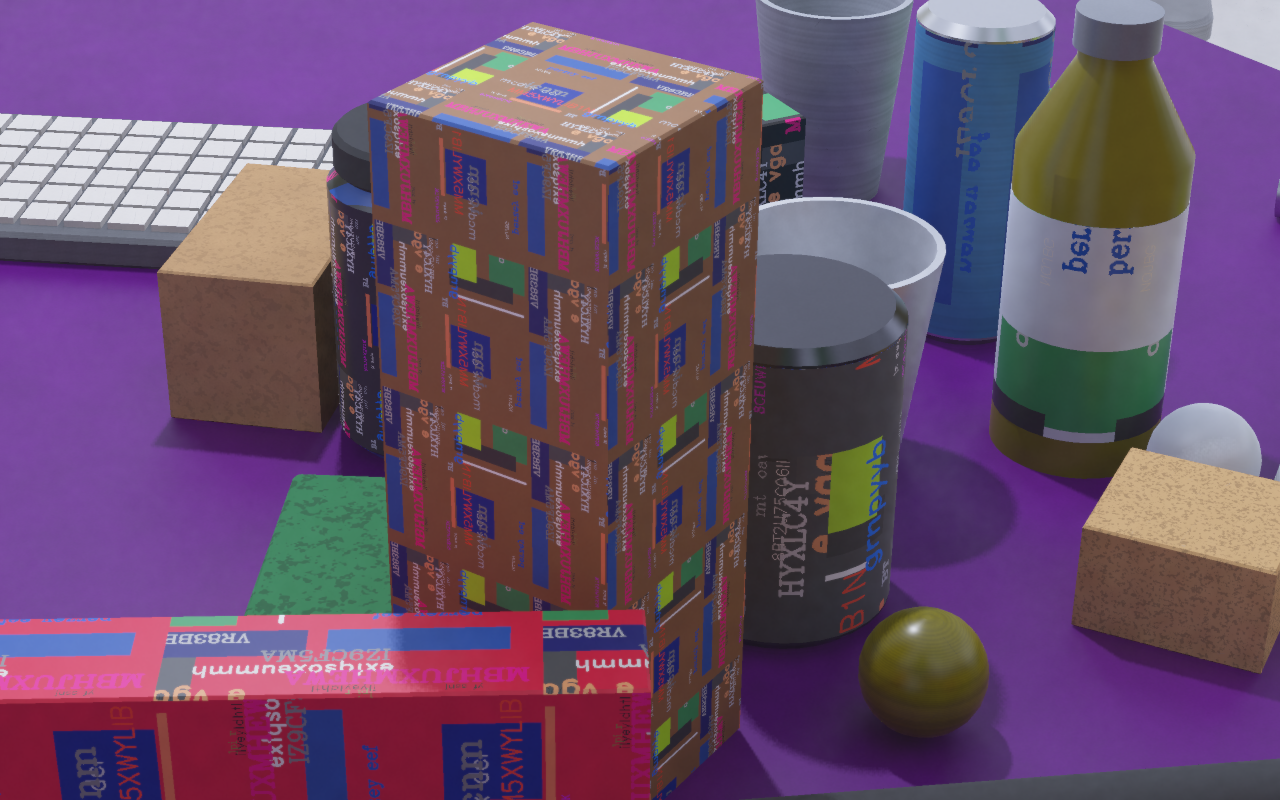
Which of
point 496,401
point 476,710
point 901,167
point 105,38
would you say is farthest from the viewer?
point 105,38

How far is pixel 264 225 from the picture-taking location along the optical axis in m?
0.91

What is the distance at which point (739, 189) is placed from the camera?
0.64 metres

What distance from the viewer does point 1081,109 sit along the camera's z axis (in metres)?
0.82

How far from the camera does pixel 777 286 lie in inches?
30.06

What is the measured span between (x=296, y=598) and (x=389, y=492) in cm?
7.4

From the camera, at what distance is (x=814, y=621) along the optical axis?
77.2 cm

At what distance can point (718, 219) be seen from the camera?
25.17 inches

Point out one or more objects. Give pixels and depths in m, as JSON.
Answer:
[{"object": "ball", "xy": [923, 672], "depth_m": 0.716}]

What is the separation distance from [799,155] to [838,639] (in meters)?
0.27

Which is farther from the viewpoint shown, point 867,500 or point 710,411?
point 867,500

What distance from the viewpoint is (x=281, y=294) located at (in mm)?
873

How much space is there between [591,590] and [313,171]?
1.181 feet

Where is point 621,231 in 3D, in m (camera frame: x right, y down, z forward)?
(-0.005, -0.042, 0.599)

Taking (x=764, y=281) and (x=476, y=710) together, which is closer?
(x=476, y=710)

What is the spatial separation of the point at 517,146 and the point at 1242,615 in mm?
305

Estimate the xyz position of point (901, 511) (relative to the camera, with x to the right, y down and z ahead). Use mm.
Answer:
(93, 40, 855)

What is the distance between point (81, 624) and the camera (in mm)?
622
